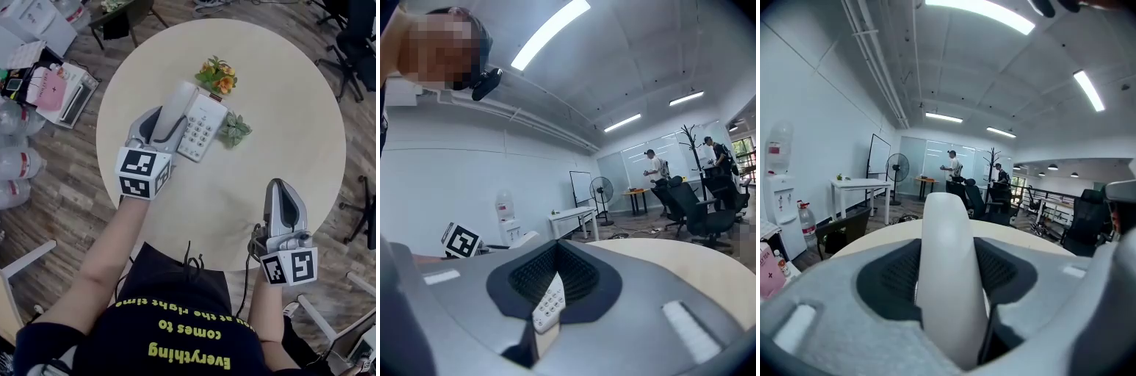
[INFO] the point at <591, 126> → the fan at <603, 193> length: 2.76 metres
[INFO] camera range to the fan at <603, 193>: 3.23 metres
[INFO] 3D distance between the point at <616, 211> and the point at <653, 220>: 2.00 metres
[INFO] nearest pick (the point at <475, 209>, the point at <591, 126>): The point at <475, 209>
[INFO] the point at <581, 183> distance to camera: 3.28 metres
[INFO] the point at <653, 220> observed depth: 2.42 metres
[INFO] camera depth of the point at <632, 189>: 3.68 metres
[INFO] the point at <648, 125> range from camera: 3.38 metres
